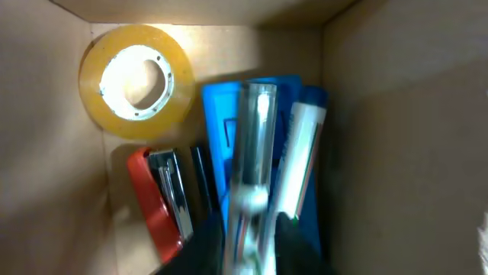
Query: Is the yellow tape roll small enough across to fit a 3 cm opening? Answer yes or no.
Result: No.
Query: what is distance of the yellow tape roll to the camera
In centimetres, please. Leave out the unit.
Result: 12.0
